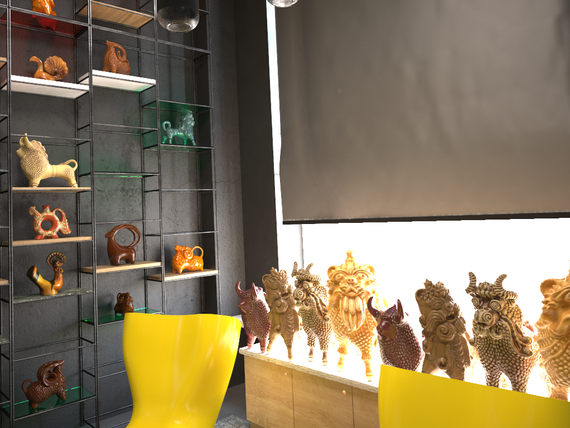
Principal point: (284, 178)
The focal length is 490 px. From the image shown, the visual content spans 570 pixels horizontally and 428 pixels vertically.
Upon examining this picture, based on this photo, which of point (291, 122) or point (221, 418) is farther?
point (291, 122)

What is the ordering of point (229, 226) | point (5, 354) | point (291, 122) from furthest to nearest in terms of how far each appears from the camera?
point (229, 226), point (291, 122), point (5, 354)

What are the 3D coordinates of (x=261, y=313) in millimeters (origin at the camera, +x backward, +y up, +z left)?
(-3080, -845, 145)

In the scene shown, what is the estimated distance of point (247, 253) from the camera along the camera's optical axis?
4.17 metres

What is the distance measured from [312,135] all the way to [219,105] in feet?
3.22

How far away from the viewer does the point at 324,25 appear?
3.52 m

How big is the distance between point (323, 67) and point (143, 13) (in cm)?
158

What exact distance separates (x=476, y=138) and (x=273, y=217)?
1767 mm

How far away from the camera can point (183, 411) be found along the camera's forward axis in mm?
2424

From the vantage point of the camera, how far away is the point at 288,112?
383 centimetres

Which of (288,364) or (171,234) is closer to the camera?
(288,364)

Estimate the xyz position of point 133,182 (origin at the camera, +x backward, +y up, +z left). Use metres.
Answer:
(-3.79, -0.03, 1.16)

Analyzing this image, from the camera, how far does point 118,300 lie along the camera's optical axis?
11.4 ft

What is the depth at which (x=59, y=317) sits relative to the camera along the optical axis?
11.0ft

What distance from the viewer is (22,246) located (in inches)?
117

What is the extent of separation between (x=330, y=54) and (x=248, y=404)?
7.94 ft

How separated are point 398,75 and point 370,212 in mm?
891

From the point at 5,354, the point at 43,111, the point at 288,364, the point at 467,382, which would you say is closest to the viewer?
the point at 467,382

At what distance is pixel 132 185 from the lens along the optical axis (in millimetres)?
3778

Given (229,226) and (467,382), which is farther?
(229,226)

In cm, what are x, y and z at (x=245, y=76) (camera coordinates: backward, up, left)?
(-423, 88, 34)

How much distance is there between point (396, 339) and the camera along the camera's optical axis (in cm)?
228

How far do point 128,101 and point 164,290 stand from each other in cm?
147
